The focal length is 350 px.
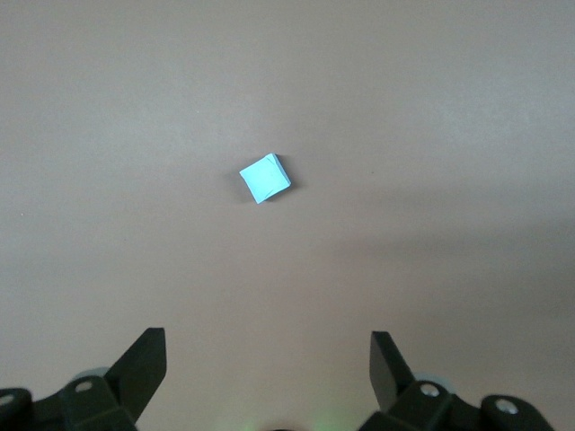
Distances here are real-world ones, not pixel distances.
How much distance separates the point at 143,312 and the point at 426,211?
555 millimetres

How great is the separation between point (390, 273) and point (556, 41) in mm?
466

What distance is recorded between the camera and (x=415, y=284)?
0.63 metres

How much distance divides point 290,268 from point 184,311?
0.717ft

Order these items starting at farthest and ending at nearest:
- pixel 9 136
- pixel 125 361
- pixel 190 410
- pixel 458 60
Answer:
pixel 190 410 → pixel 9 136 → pixel 458 60 → pixel 125 361

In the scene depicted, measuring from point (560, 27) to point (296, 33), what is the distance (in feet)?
1.40

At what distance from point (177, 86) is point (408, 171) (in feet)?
1.39

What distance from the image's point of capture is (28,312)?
26.29 inches

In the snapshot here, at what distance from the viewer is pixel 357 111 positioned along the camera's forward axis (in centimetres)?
59.1

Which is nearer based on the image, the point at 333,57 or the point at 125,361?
the point at 125,361

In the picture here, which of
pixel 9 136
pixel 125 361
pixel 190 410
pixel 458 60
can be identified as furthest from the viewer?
pixel 190 410

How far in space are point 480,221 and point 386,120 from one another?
0.797 feet

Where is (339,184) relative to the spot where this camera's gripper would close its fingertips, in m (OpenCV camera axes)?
(0.096, -0.123, 0.447)

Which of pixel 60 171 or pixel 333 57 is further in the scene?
pixel 60 171

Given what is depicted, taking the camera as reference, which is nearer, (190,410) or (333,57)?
(333,57)

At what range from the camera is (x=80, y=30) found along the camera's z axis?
584 millimetres

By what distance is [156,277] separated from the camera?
0.65 metres

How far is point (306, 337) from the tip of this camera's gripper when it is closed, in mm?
519

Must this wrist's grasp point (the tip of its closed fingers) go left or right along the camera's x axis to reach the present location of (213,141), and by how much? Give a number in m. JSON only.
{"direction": "left", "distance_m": 0.124}

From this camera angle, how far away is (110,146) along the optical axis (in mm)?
614

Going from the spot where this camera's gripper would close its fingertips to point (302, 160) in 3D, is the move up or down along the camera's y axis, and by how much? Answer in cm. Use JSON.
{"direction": "up", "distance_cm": 16.5}

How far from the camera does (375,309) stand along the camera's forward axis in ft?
2.11

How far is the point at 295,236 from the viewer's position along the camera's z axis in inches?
24.73

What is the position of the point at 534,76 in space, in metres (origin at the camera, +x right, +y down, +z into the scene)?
(0.403, -0.236, 0.571)

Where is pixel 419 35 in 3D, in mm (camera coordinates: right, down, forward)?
(212, -303, 568)

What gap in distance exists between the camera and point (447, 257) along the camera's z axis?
2.043 ft

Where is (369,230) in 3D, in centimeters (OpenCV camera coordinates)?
(14.1, 1.9, 62.1)
